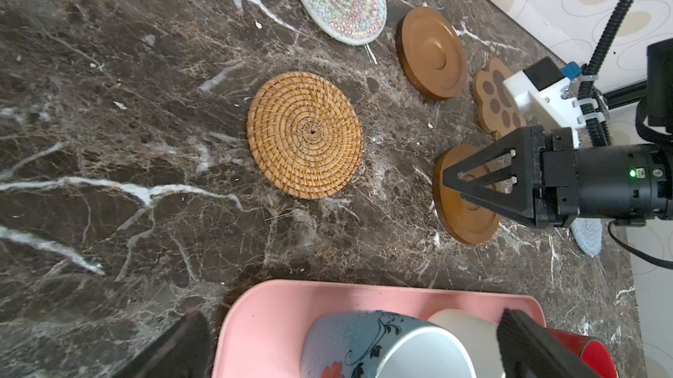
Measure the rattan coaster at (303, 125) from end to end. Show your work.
Physical size ≈ 10.6 cm
Edge pixels: (275, 77), (333, 193)
Size in the image = √((333 − 275)² + (193 − 77)²) = 130 px
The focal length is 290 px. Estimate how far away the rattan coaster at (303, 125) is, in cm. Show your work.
Depth = focal length × physical size ÷ size in the image = 290 × 10.6 ÷ 130 = 23.6 cm
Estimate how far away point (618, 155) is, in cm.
22.8
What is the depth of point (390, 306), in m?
0.267
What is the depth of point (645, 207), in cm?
21.9
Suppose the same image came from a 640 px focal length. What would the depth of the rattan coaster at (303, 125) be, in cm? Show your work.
Depth = focal length × physical size ÷ size in the image = 640 × 10.6 ÷ 130 = 52.2 cm
